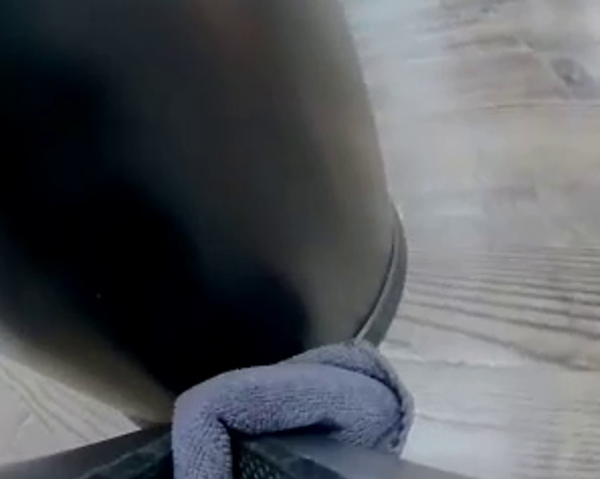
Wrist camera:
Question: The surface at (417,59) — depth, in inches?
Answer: 12.5 in

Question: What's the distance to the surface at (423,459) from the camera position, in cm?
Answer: 9.7 cm

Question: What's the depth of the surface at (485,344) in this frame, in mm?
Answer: 119 mm

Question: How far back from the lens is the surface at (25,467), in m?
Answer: 0.042 m

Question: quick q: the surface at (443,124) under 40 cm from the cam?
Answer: yes

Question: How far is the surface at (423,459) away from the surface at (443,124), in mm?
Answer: 215 mm

